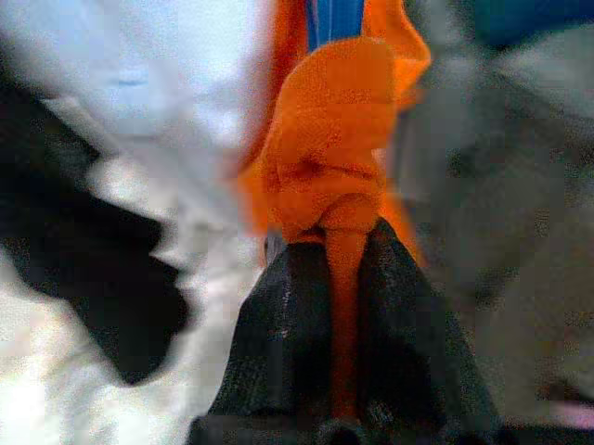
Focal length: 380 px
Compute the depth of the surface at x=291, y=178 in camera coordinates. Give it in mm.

76 millimeters

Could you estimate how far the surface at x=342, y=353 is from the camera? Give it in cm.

6.7 centimeters

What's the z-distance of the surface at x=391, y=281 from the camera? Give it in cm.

6.4 centimeters

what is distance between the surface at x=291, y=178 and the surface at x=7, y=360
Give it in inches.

40.5 inches

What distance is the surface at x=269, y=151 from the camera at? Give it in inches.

3.0 inches

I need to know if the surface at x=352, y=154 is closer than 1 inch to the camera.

No

